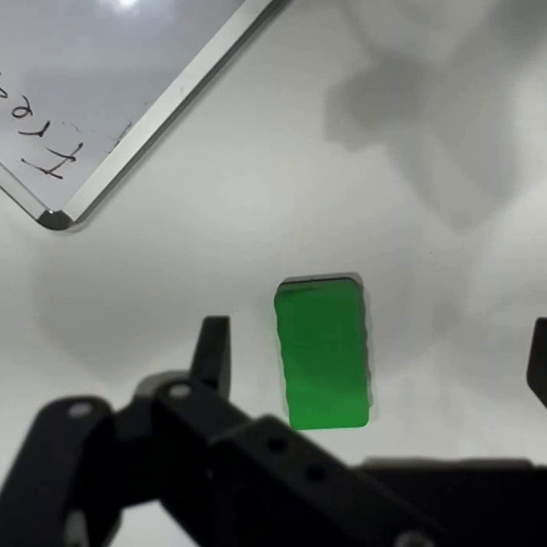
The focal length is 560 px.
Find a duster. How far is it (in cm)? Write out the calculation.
Pixel: (324, 353)
Edge pixels: (318, 276), (330, 428)
Size in pixels = √((330 − 318)² + (428 − 276)²) = 152 px
Physical size ≈ 10.8 cm
Distance = focal length × physical size ÷ size in pixels = 560 × 10.8 ÷ 152 = 39.8 cm
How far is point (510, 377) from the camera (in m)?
0.377
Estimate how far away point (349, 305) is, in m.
0.362
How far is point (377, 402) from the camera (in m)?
0.392
